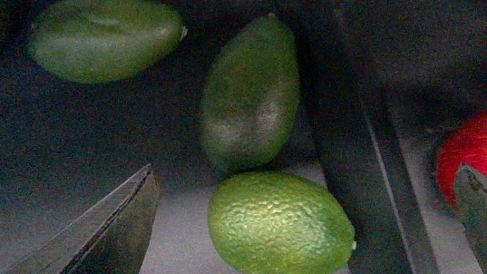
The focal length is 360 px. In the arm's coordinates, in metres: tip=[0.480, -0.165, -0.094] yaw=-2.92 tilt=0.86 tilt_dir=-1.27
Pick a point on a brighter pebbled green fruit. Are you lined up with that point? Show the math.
Brighter pebbled green fruit: at (282, 225)
Going straight down, the gripper lands at: (297, 194)
Error right in the picture ≈ -0.007 m
Error up in the picture ≈ -0.015 m
Picture right, in the arm's axes = (cos(yaw), sin(yaw)) = (cos(-2.92), sin(-2.92)) = (-0.976, -0.220)
Picture up, in the arm's axes = (-sin(yaw), cos(yaw)) = (0.220, -0.976)
Move = error right * picture right + error up * picture up = -0.007 * (-0.976, -0.220) + (-0.015) * (0.220, -0.976) = (0.004, 0.016) m
New position = tip + move = (0.480, -0.165) + (0.004, 0.016) = (0.484, -0.149) m
Distance to move = sqrt(0.004^2 + 0.016^2) = 0.016 m
Lined up (within 0.02 m)? 0.016 < 0.02, so yes
